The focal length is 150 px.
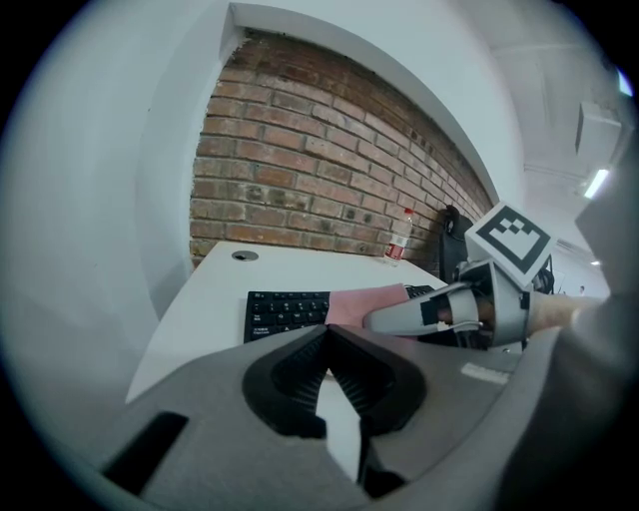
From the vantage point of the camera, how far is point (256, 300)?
0.188 metres

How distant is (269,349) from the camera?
0.067 m

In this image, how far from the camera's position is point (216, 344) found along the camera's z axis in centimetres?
13.6

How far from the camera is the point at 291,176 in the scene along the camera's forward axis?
0.413 metres

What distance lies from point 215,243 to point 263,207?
18.6 centimetres

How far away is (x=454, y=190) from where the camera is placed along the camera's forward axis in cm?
70.1

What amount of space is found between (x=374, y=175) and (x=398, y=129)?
0.775 ft

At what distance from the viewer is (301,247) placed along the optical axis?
508 mm

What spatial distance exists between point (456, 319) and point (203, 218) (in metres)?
0.554

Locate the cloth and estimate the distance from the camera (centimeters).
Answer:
(361, 303), 16.5 centimeters

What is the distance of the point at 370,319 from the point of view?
5.57 inches

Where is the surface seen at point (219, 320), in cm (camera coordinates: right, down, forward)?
(-13.8, 8.9, 16.8)

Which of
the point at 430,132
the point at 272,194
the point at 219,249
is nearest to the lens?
the point at 219,249

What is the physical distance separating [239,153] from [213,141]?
0.085 m

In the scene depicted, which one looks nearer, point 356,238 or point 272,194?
point 272,194

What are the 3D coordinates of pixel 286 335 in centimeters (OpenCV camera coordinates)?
(-2.4, 5.2, 8.8)

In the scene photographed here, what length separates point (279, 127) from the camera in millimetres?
347

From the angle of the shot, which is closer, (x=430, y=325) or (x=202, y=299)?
(x=430, y=325)
